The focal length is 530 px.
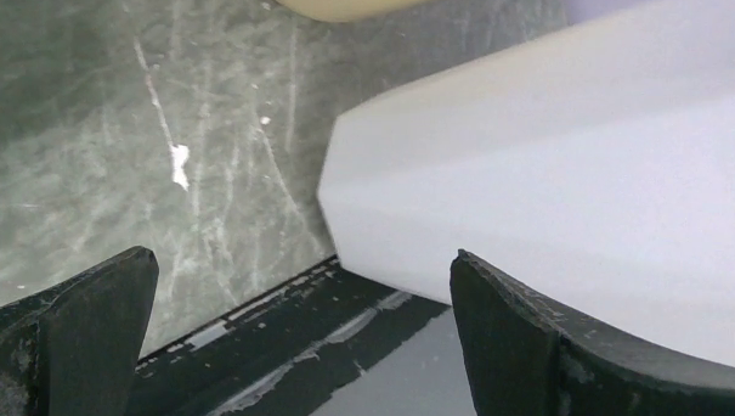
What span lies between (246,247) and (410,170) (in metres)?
0.169

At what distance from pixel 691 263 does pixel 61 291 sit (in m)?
0.224

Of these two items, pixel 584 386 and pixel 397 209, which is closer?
pixel 584 386

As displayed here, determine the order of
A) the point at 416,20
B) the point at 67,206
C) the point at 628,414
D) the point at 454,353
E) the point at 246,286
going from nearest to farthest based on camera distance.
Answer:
the point at 628,414, the point at 67,206, the point at 246,286, the point at 416,20, the point at 454,353

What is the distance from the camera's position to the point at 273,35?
0.430 meters

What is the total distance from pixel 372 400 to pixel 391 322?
0.076m

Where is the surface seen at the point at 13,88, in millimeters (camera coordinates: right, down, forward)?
(-220, -74, 305)

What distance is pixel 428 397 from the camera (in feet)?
1.859

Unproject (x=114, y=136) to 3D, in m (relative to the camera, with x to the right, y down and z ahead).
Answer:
(-0.175, -0.049, 0.347)

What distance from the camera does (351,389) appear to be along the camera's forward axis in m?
0.494

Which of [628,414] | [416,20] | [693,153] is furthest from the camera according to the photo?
[416,20]

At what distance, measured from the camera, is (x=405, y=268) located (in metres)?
0.350

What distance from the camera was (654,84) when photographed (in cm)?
23.4

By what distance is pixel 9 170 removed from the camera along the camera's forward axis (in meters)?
0.304

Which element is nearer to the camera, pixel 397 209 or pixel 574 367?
pixel 574 367

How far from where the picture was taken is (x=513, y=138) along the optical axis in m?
0.275

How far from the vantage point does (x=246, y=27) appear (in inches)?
16.23

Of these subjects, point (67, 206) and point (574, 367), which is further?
point (67, 206)

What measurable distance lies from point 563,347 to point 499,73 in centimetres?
23.8

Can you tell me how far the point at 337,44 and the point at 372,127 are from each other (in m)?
0.155

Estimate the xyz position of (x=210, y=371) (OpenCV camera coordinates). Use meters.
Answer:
(-0.122, 0.127, 0.399)

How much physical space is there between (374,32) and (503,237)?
11.66 inches

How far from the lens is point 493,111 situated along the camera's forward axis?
288 millimetres
